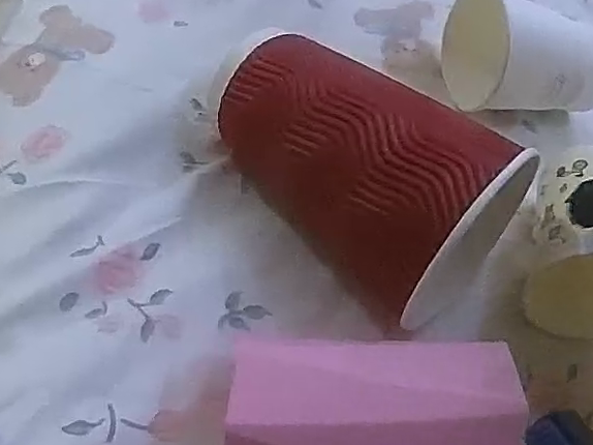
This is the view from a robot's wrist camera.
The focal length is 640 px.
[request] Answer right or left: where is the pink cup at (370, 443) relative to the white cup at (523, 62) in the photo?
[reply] left
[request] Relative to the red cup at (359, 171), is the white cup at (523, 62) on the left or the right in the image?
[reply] right
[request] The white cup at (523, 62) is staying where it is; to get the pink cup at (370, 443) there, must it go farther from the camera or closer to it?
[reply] farther
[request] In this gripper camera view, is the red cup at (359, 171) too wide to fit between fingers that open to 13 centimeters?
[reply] no
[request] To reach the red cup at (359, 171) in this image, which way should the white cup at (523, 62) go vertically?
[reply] down
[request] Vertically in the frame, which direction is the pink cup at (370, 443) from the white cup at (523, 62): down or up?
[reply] down
